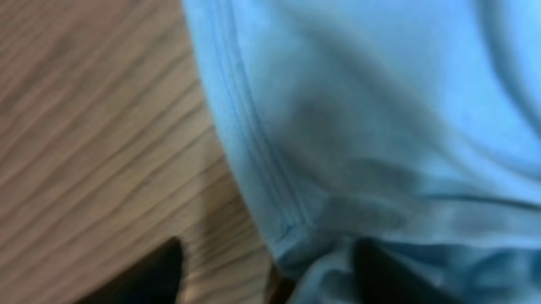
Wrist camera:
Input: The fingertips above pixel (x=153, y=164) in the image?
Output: No
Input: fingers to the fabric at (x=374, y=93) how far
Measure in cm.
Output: Approx. 7.1 centimeters
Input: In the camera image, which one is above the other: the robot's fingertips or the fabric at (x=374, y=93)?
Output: The fabric at (x=374, y=93)
